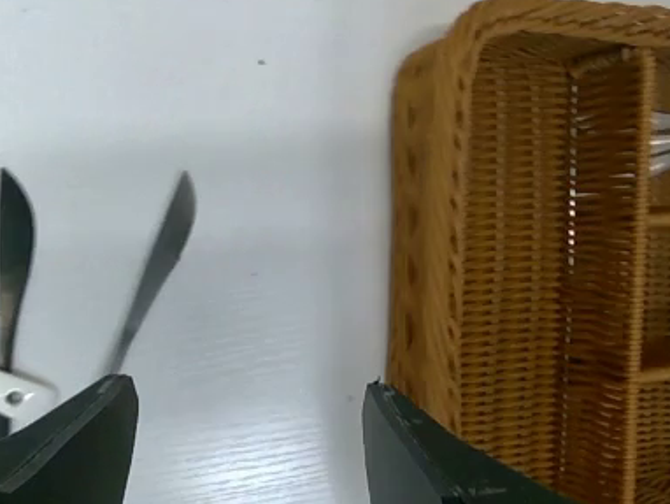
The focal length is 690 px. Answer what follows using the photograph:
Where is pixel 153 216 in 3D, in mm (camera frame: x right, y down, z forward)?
(-82, -16, 307)

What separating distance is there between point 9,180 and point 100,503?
198 millimetres

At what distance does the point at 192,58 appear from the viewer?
0.313 m

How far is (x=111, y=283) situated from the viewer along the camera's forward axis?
29.9 cm

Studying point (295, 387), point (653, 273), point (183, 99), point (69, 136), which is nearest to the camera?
point (69, 136)

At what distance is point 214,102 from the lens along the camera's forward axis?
31.9 cm

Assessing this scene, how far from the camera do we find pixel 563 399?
418 millimetres

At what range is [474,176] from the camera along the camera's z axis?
0.382m

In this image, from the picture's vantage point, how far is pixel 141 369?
1.007ft

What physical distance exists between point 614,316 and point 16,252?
0.304m

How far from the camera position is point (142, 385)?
0.308 meters

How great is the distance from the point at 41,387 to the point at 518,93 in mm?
288

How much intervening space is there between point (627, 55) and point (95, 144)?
0.872 ft

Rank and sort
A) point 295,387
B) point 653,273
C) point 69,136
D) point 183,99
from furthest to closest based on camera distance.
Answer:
point 653,273
point 295,387
point 183,99
point 69,136

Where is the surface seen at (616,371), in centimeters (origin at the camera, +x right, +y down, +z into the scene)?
(15.1, 6.5, 38.2)

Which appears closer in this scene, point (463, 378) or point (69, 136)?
point (69, 136)

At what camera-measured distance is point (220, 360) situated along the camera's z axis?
325 millimetres

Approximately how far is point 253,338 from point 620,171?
0.211 metres

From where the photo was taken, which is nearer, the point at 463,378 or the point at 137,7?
the point at 137,7

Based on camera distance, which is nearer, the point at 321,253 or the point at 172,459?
the point at 172,459

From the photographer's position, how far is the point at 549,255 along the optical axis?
16.26 inches

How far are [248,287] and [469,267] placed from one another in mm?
126

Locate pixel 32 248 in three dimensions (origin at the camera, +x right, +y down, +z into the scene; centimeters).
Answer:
(-12.8, -0.2, 28.2)
